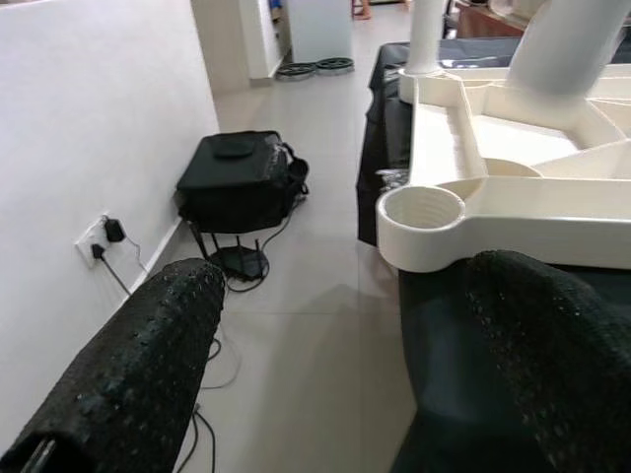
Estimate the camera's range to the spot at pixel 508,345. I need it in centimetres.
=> Approx. 8.3 centimetres.
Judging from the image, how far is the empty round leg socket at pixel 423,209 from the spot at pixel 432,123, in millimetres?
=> Approx. 235 millimetres.
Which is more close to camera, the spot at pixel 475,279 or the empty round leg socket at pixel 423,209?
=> The spot at pixel 475,279.
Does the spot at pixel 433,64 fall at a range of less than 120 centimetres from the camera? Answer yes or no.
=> Yes.
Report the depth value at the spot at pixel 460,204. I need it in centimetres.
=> Approx. 27.2 centimetres.
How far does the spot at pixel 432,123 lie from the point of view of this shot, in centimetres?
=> Approx. 48.8 centimetres.
